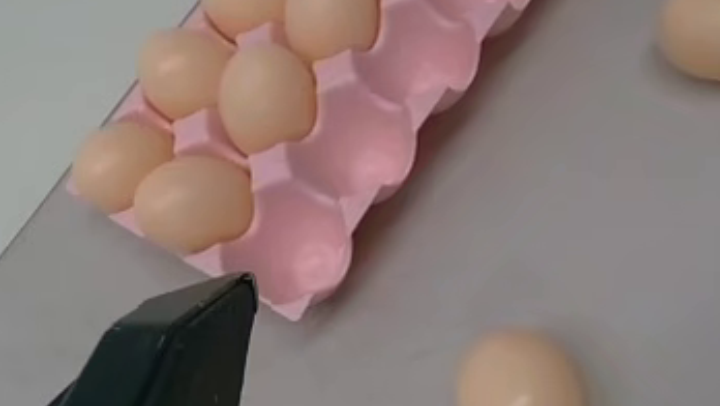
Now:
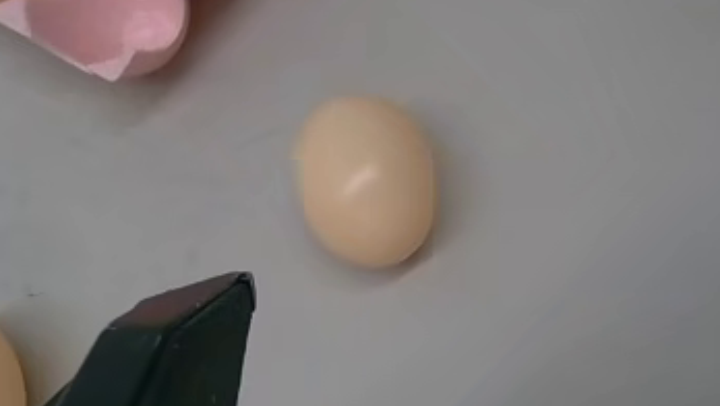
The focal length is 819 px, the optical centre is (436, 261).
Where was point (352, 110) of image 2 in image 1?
[506, 346]
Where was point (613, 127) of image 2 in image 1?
out of view
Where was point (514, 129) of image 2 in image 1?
[647, 345]
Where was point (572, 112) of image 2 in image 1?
[700, 328]
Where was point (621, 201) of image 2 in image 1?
out of view
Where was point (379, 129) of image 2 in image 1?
[531, 363]
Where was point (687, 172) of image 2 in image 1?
out of view
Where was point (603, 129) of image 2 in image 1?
out of view
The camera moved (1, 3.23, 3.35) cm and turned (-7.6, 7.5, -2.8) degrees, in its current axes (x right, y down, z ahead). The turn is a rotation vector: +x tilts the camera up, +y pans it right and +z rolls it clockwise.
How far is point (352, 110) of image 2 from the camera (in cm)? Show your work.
Same point in image 1: (506, 346)
Lens distortion: small
Without the rotation = (506, 346) rotated by (7.6, -7.5, 2.8) degrees = (397, 238)
Disparity in y = 238 - 110 = 128 px
Pixels from centre = 238 - 261 = -23 px
Depth = (focal length · move down - pixels from centre · move ahead) / disparity = (819 · 3.23 - (-23) · 3.35) / 128 = (2645.37 - (-77.05)) / 128 = 2722.42 / 128 = 21.3 cm
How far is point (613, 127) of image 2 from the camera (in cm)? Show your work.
Same point in image 1: out of view, so can't triangulate
Depth ≈ 23.4 cm
